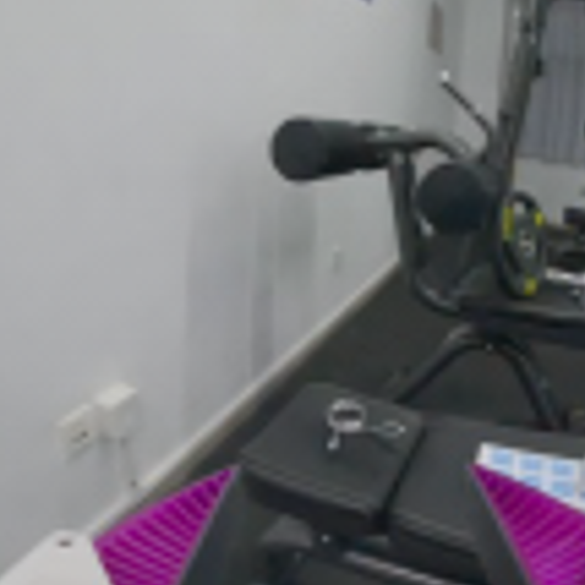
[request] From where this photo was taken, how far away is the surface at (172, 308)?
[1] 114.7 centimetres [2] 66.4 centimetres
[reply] [1] 114.7 centimetres
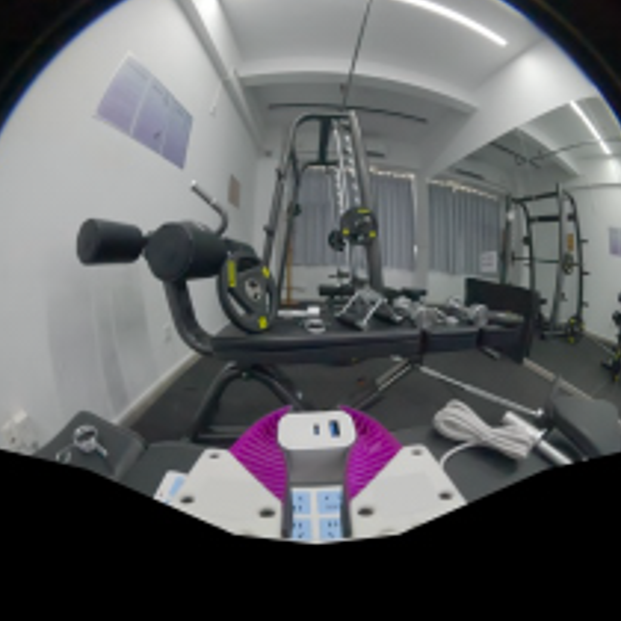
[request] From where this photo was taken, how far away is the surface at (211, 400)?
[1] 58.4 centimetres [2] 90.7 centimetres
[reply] [2] 90.7 centimetres
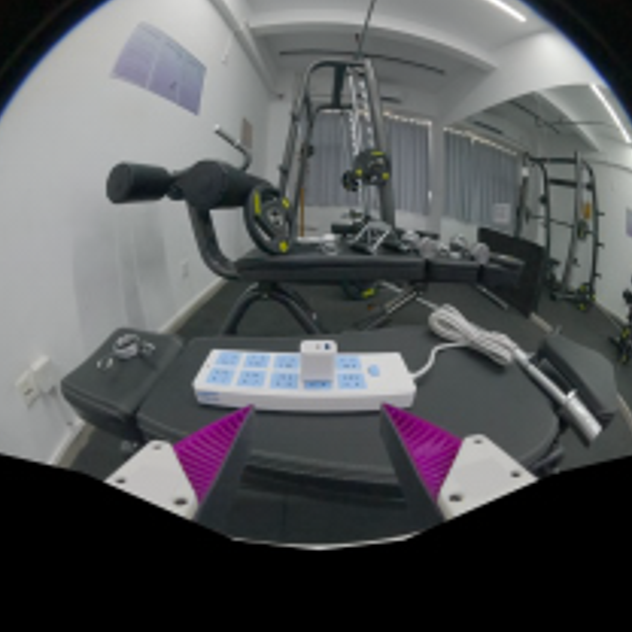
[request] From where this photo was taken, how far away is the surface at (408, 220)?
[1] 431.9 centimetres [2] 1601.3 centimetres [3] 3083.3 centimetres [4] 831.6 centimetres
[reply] [1] 431.9 centimetres
